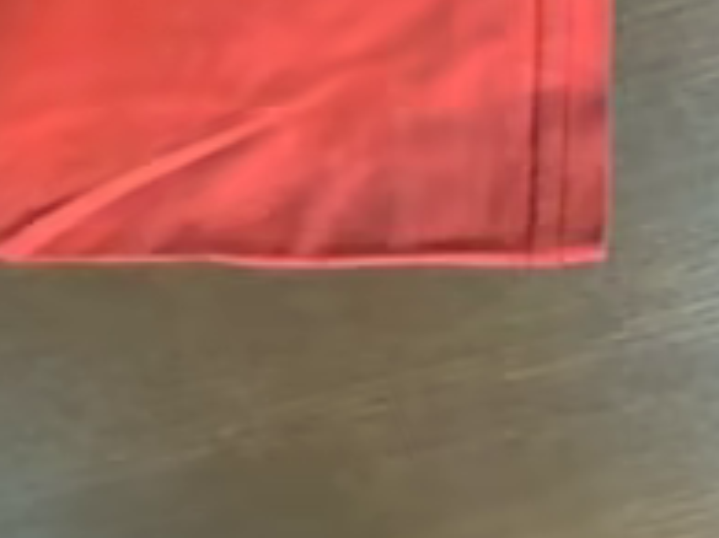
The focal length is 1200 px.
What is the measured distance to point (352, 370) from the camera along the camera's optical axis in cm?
28.8

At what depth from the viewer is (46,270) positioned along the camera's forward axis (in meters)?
0.28

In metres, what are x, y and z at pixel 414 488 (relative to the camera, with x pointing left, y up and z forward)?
(-0.013, -0.055, 0.301)

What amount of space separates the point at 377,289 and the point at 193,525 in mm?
83

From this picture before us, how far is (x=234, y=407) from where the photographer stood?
0.29 meters

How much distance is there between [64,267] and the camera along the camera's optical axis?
28.1 cm

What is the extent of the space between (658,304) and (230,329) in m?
0.10

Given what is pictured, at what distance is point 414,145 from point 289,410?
0.07 meters

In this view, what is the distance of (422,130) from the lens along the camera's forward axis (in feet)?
0.86

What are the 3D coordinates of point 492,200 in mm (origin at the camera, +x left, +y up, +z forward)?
(-29, 15, 269)

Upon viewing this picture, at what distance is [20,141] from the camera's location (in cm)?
26.7

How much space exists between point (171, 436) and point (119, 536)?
35 mm

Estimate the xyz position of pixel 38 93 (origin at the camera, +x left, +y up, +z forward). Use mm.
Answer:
(72, 39, 263)

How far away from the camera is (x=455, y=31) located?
0.837 feet

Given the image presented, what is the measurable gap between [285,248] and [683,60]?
95 millimetres

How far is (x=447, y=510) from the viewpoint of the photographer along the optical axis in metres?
0.30

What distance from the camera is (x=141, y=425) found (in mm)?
297
